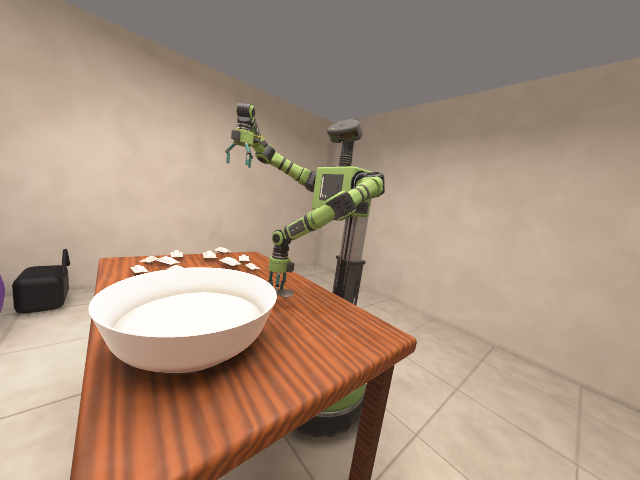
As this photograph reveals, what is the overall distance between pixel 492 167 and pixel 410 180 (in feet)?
2.83

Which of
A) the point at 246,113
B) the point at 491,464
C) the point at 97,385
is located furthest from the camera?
the point at 491,464

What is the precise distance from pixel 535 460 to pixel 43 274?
3.56m

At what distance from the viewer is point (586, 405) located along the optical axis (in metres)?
1.71

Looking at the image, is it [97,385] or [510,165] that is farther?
[510,165]

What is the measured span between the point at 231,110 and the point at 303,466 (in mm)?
3368

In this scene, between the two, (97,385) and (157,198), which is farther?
(157,198)

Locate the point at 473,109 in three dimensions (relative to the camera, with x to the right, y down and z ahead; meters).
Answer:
(1.604, -1.364, 2.480)

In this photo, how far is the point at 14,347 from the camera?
1.53 metres

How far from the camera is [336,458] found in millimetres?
1128

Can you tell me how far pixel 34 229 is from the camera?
2.10 metres

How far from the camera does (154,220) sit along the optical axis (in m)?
2.65

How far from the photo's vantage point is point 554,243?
80.04 inches

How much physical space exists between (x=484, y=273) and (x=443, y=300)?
0.53 metres

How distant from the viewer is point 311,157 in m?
3.84

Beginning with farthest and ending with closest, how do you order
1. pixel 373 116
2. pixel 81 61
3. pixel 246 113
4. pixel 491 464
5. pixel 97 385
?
pixel 373 116 → pixel 81 61 → pixel 491 464 → pixel 246 113 → pixel 97 385

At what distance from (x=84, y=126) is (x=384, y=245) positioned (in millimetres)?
3431

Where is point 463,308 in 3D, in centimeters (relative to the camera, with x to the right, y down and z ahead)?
(154.9, 73.9, 256.2)

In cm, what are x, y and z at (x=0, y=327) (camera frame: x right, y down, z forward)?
(-227.1, 62.2, 168.7)

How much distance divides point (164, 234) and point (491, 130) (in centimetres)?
367.3

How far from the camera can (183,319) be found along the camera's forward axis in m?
0.62

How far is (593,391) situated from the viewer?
6.146ft

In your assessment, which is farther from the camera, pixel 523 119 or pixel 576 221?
pixel 523 119
